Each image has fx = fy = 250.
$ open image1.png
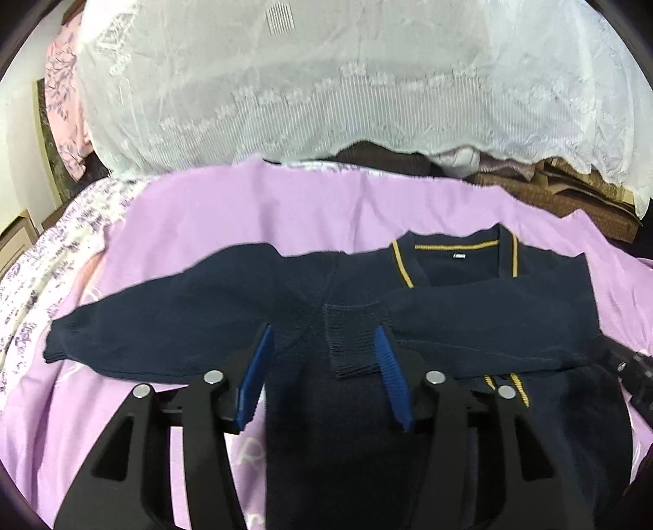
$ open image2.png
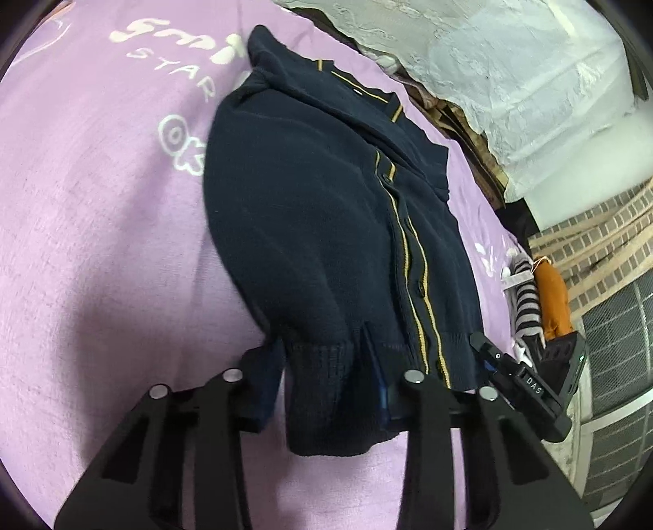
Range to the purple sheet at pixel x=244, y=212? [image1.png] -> Approx. 29.2 centimeters.
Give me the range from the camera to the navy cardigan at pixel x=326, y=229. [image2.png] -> Approx. 14.1 centimeters.
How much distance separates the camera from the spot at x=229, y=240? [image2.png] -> Approx. 10.6 centimeters.
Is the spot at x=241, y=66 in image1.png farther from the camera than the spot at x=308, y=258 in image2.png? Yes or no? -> Yes.
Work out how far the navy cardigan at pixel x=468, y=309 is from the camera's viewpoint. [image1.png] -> Approx. 19.4 centimeters.
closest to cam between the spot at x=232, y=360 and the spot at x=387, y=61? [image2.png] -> The spot at x=232, y=360.
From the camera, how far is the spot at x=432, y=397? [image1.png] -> Approx. 6.6 centimeters.
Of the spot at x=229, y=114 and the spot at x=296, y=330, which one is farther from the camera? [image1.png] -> The spot at x=229, y=114.
